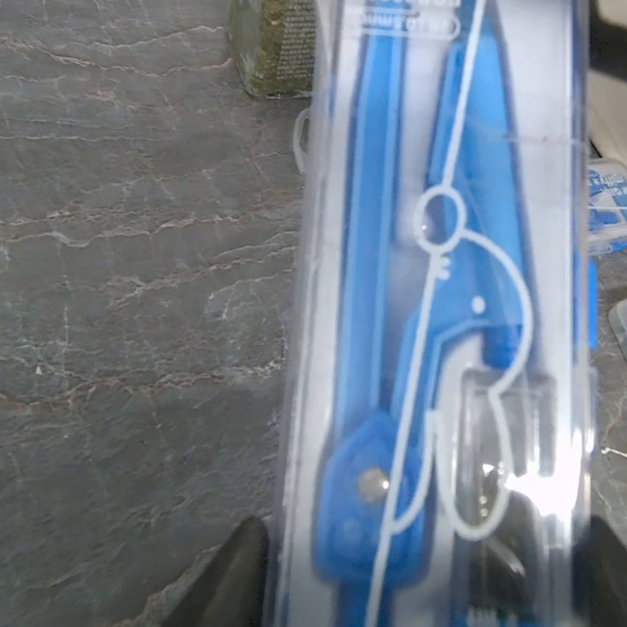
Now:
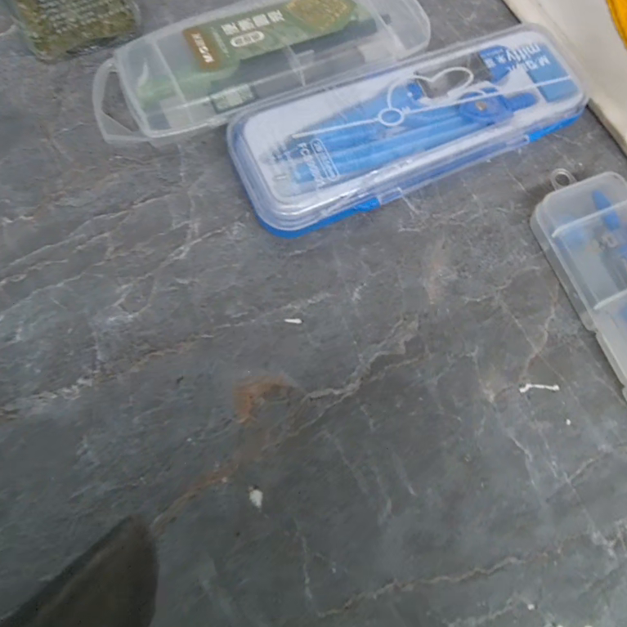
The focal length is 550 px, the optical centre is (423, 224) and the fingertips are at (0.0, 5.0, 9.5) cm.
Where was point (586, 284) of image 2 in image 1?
out of view
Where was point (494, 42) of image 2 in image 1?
[591, 167]
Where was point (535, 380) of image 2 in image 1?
[612, 445]
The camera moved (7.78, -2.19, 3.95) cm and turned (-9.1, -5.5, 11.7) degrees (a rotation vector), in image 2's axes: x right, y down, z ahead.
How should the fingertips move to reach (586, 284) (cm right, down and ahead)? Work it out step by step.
Match in image 1: out of view, so can't triangulate
Depth by eye ~ 20.6 cm
Right of the camera = (x - centre x) * depth / focal length = (586 - 423) * 20.6 / 550 = 6.1 cm
Down from the camera = (y - centre y) * depth / focal length = (284 - 224) * 20.6 / 550 = 2.2 cm
From the fingertips = (right, down, depth) - fingertips = (6.1, 2.2, 20.6) - (0.0, 5.0, 9.5) = (6.1, -2.8, 11.1) cm
Between the fingers? no
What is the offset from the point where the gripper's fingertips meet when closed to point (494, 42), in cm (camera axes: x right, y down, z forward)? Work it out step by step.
Match in image 1: (591, 167)
Lens distortion: small
With the camera's turn undone = (591, 167) rotated by (9.1, 5.5, -11.7) degrees = (632, 32)
Disparity in x = 632 - 494 = 138 px
Pixels from centre = 632 - 423 = 209 px
Depth = (focal length * move right - pixels from centre * move ahead) / disparity = (550 * 7.78 - 209 * 3.95) / 138 = (4279 - 825.55) / 138 = 3453.45 / 138 = 25.0 cm
Right of the camera ~ 3.3 cm
Down from the camera ~ -7.7 cm
From the fingertips = (right, down, depth) - fingertips = (3.3, -7.7, 25.0) - (0.0, 5.0, 9.5) = (3.3, -12.7, 15.5) cm
Between the fingers? no
